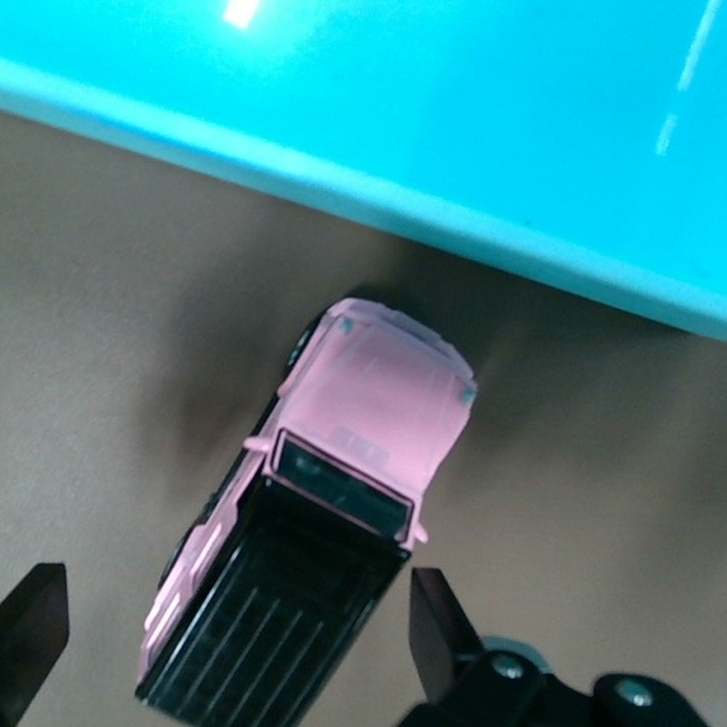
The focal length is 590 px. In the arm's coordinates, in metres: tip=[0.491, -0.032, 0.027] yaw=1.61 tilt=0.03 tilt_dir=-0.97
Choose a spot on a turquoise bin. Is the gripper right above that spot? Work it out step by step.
Turquoise bin: at (430, 90)
Spot straight below the gripper: (243, 579)
Gap right in the image ≈ 0.058 m
Gap up in the image ≈ 0.140 m
Image right, in the arm's axes = (cos(yaw), sin(yaw)) = (cos(1.61), sin(1.61)) = (-0.039, 0.999)
Image up, in the arm's axes = (-sin(yaw), cos(yaw)) = (-0.999, -0.039)
Move = gap right * image right + gap up * image up = 0.058 * (-0.039, 0.999) + 0.140 * (-0.999, -0.039) = (-0.142, 0.052) m
Target = tip + move = (0.491, -0.032) + (-0.142, 0.052) = (0.349, 0.020) m
Length of the move = sqrt((-0.142)^2 + 0.052^2) = 0.151 m
Lined up (within 0.02 m)? 0.151 >= 0.02, so no
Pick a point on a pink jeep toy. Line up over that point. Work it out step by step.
Pink jeep toy: at (309, 576)
Spot straight below the gripper: (243, 579)
Gap right in the image ≈ 0.018 m
Gap up in the image ≈ 0.014 m
Image right, in the arm's axes = (cos(yaw), sin(yaw)) = (cos(1.61), sin(1.61)) = (-0.039, 0.999)
Image up, in the arm's axes = (-sin(yaw), cos(yaw)) = (-0.999, -0.039)
Move = gap right * image right + gap up * image up = 0.018 * (-0.039, 0.999) + 0.014 * (-0.999, -0.039) = (-0.015, 0.017) m
Target = tip + move = (0.491, -0.032) + (-0.015, 0.017) = (0.476, -0.015) m
Length of the move = sqrt((-0.015)^2 + 0.017^2) = 0.023 m
Lined up before moving (within 0.02 m)? 0.023 >= 0.02, so no
